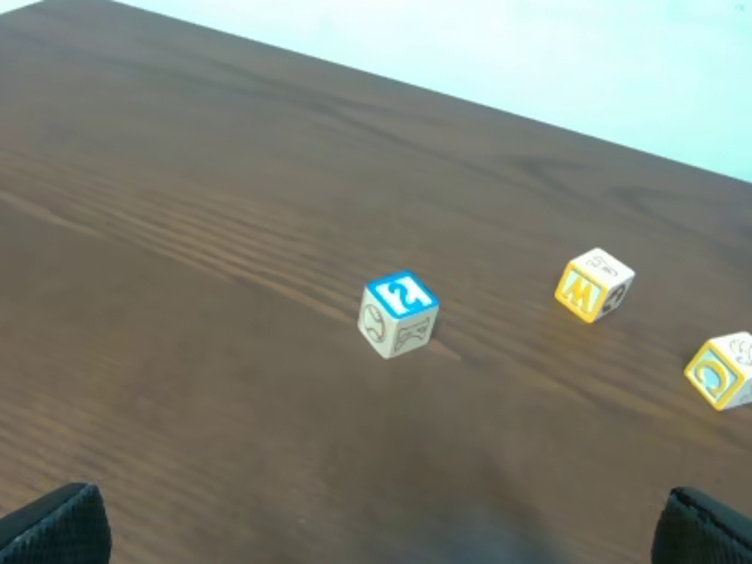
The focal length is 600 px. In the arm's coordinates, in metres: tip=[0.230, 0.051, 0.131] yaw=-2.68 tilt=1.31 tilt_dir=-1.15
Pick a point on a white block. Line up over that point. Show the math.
White block: pixel (734, 369)
Where the gripper would land: below the picture
Offset right in the picture ≈ 0.209 m
Offset up in the picture ≈ 0.166 m
Picture right, in the arm's axes = (cos(yaw), sin(yaw)) = (cos(-2.68), sin(-2.68)) = (-0.895, -0.445)
Picture up, in the arm's axes = (-sin(yaw), cos(yaw)) = (0.445, -0.895)
Move = offset right · picture right + offset up · picture up = 0.209 · (-0.895, -0.445) + 0.166 · (0.445, -0.895) = (-0.113, -0.242) m
Target = tip + move = (0.230, 0.051) + (-0.113, -0.242) = (0.117, -0.191) m
Length of the move = √((-0.113)² + (-0.242)²) = 0.267 m
Already lined up (within 0.02 m)? 0.267 ≥ 0.02, so no
